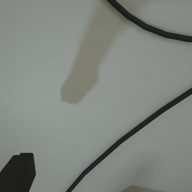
nearer the camera? point (x=162, y=167) or point (x=136, y=8)
Use a full sentence.

Depth-wise, of point (x=162, y=167) and point (x=136, y=8), the nearer is point (x=136, y=8).

How long would a straight line from point (x=119, y=62) to point (x=183, y=91) be? Tell me briefly.

Straight-line distance, point (x=119, y=62) to point (x=183, y=91): 4.2 centimeters.

How far is point (x=183, y=91) from where the picture was taken? Use a full sentence.

Point (x=183, y=91) is at a depth of 12.5 centimeters.

